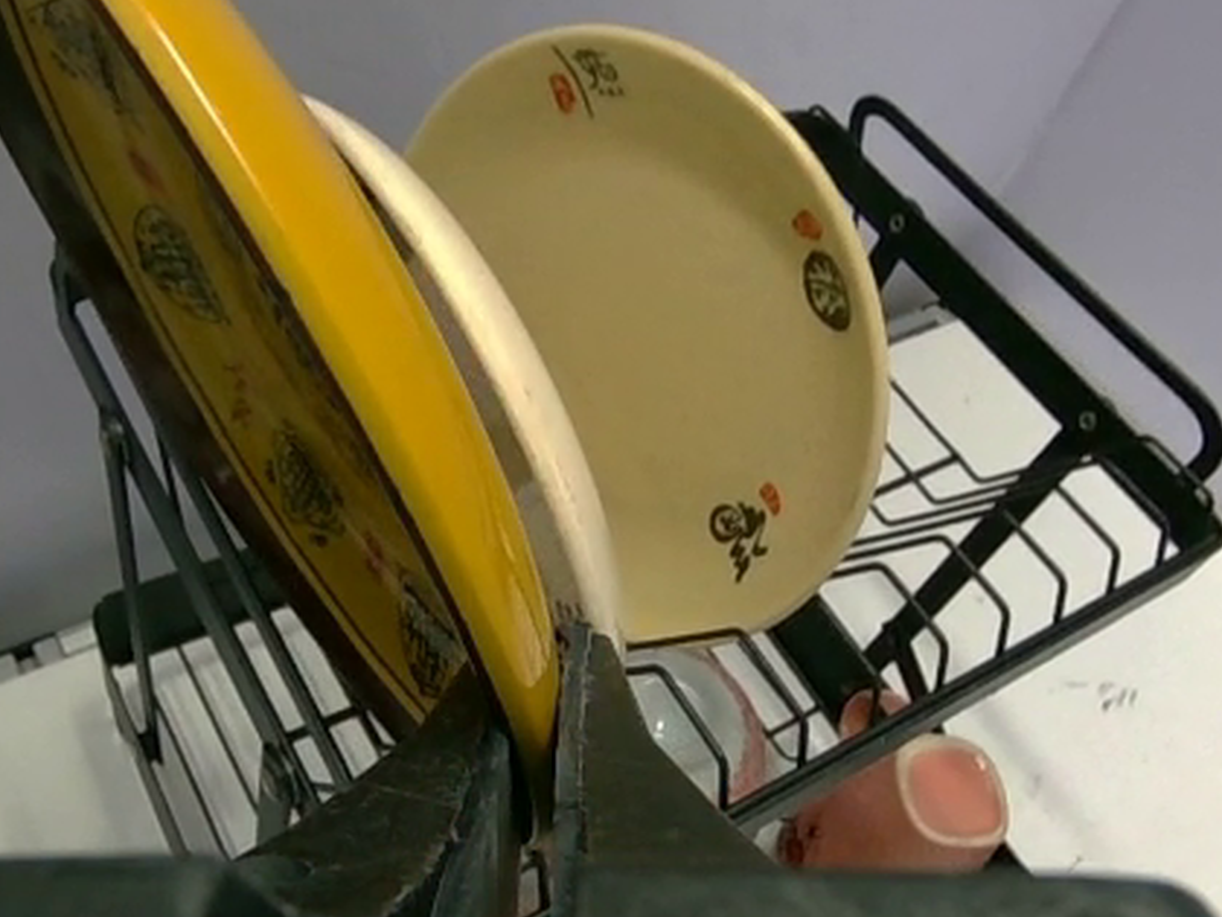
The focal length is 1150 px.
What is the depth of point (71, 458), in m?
0.46
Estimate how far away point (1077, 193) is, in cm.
70.9
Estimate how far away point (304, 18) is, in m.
0.36
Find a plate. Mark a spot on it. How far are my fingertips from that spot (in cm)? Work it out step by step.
Where the fingertips would meet: pixel (546, 660), depth ≈ 14.9 cm
Plate: pixel (670, 245), depth ≈ 26.7 cm
Ahead = object depth - fingertip depth = 26.7 - 14.9 = 11.8 cm
Right of the fingertips ≈ 2.5 cm
Down from the fingertips ≈ -8.2 cm
Straight-line distance = sqrt(ahead^2 + right^2 + down^2) = sqrt(11.8^2 + 2.5^2 + (-8.2)^2) = 14.6 cm
